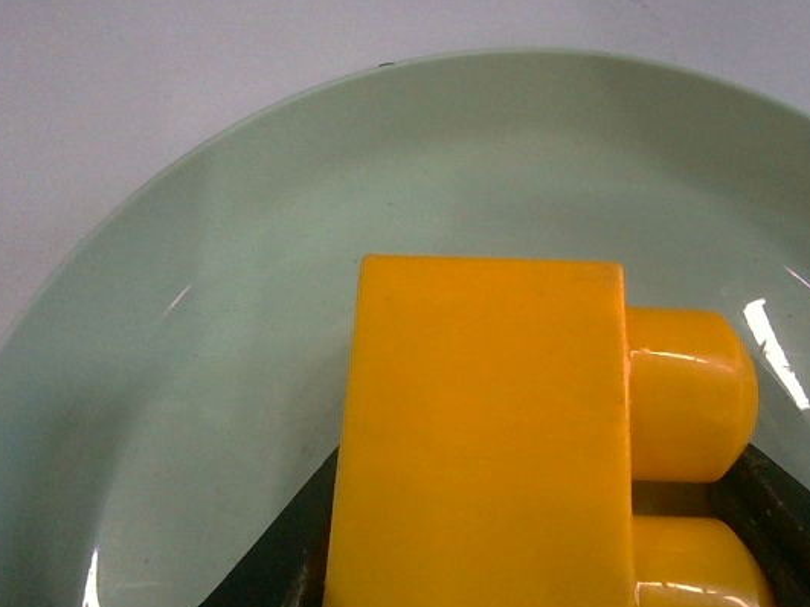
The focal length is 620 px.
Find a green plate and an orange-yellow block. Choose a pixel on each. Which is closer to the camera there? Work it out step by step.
Green plate: pixel (159, 400), depth ≈ 11.0 cm
Orange-yellow block: pixel (482, 552), depth ≈ 6.7 cm
Comparison: 6.7 < 11.0
Closer to the camera: orange-yellow block
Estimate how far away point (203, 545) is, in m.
0.104
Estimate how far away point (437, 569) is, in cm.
6.6
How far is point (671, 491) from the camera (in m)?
0.089
